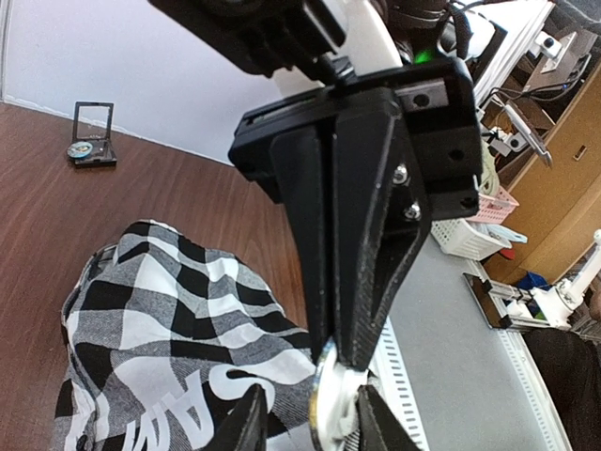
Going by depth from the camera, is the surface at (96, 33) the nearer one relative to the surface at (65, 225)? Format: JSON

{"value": false}

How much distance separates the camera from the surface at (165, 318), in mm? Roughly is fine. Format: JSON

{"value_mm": 255}

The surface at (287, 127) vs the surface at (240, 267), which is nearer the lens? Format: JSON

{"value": "surface at (287, 127)"}

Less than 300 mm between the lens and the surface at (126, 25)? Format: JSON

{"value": false}

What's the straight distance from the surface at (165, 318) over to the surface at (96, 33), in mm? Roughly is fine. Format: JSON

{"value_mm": 549}

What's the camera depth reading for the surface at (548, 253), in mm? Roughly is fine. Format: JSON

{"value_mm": 2190}

